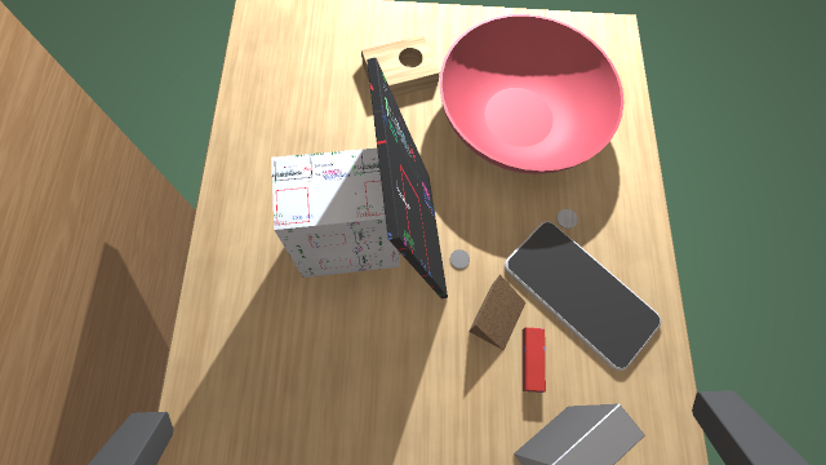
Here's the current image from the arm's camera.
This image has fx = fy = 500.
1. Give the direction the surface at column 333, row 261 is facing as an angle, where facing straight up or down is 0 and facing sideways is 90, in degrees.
90°.
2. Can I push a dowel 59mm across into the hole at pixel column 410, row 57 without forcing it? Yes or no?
No.
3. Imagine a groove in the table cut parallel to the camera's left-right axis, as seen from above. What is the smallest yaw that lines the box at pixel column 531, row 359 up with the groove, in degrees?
86°.
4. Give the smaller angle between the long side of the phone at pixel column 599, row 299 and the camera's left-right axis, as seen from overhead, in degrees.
44°.
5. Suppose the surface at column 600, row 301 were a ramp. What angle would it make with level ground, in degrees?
0°.
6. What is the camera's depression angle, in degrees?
70°.
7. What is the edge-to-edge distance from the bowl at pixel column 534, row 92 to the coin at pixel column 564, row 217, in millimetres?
45mm.
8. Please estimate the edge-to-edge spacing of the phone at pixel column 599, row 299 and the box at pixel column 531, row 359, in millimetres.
22mm.
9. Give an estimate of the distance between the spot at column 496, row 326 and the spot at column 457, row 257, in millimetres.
82mm.
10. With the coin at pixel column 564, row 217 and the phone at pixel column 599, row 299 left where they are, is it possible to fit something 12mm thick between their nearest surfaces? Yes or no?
No.
